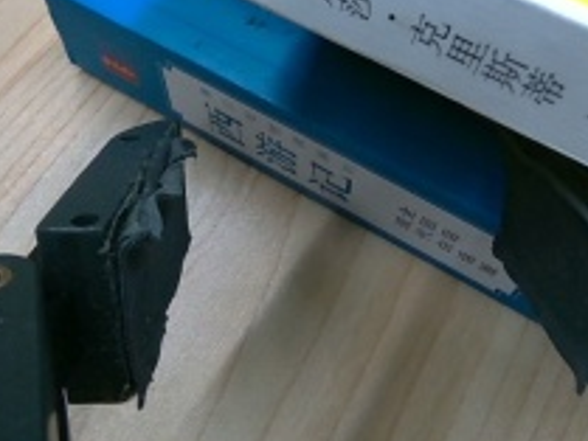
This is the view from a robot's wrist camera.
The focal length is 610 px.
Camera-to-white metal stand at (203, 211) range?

Not in this picture

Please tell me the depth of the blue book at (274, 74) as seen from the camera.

Around 12.0 cm

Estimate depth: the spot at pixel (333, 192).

Around 13.1 cm

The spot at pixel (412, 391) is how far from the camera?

Around 12.1 cm

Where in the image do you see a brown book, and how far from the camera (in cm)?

Not in the image

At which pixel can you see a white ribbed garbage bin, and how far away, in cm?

Can't see any white ribbed garbage bin

